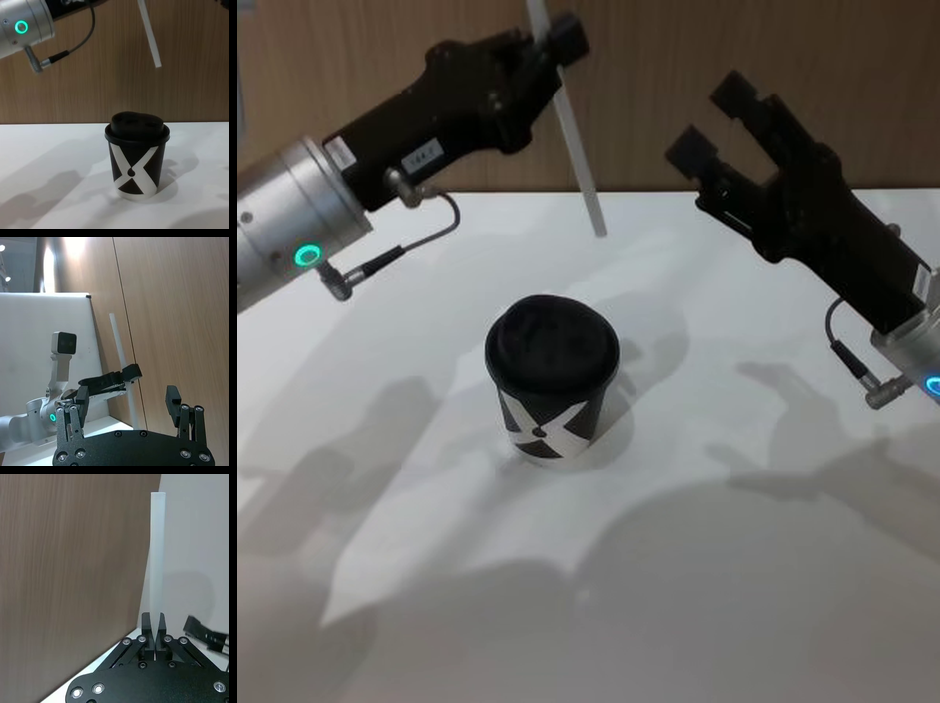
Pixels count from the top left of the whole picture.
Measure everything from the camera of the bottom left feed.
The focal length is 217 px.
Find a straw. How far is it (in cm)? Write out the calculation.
Position in the image: (155, 579)
Edge pixels: (153, 638), (158, 492)
Size in pixels = √((158 − 153)² + (638 − 492)²) = 146 px
Actual size ≈ 10.0 cm
Depth = focal length × actual size / size in pixels = 217 × 10.0 / 146 = 14.9 cm
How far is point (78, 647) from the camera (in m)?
0.52
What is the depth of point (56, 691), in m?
0.46
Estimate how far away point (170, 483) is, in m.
0.73
